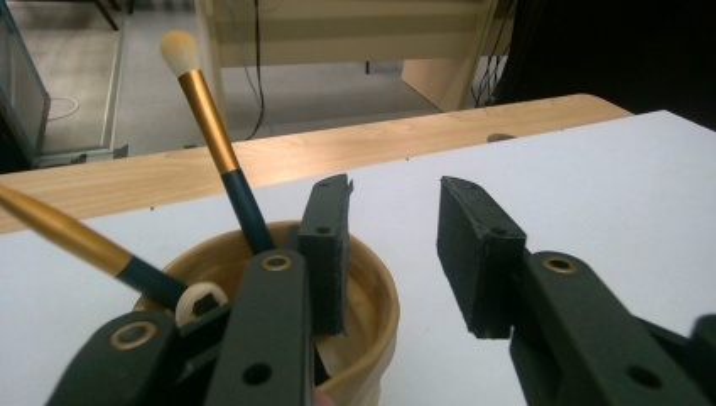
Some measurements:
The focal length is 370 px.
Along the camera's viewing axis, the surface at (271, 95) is 1985 millimetres out.
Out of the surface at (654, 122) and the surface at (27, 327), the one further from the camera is the surface at (654, 122).
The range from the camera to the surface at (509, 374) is 179 millimetres.
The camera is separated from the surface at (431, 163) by 320 millimetres.
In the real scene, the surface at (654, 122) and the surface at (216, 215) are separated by 500 millimetres, point to point.
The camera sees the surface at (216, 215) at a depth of 245 millimetres.
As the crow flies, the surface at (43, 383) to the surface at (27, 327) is 34 millimetres.
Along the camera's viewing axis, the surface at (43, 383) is 155 millimetres out.
